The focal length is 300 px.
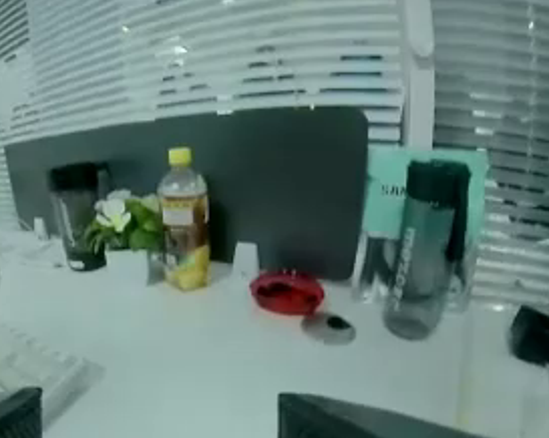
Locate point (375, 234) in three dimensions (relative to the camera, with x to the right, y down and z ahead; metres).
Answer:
(0.133, 0.019, 0.418)

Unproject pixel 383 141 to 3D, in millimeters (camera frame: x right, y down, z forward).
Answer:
(155, -107, 443)

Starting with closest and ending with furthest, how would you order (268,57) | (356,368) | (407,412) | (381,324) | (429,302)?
(407,412) → (356,368) → (429,302) → (381,324) → (268,57)

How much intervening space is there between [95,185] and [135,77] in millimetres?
230

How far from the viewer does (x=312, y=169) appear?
0.416m

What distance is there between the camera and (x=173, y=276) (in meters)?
0.420

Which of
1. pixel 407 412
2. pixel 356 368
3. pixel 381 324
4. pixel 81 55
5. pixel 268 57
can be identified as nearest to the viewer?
pixel 407 412

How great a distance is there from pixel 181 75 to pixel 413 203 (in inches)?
16.11

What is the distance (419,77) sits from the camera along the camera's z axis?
0.379m

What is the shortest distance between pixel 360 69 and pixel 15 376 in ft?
1.820

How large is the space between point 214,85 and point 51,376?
1.557 feet

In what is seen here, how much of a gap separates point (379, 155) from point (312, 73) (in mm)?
153

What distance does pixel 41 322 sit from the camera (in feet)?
1.012

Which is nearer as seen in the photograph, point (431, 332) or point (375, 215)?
point (431, 332)

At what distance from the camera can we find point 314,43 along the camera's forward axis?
43.2cm

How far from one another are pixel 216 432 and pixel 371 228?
0.309 meters

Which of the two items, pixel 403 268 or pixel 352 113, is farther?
pixel 352 113

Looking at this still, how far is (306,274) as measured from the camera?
0.459 m

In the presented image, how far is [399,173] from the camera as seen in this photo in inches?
15.84

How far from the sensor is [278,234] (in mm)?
452

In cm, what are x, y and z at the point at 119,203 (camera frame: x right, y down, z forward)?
(-21.5, -2.4, 39.0)

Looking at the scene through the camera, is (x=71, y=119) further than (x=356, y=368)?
Yes

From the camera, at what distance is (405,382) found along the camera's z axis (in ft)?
0.950
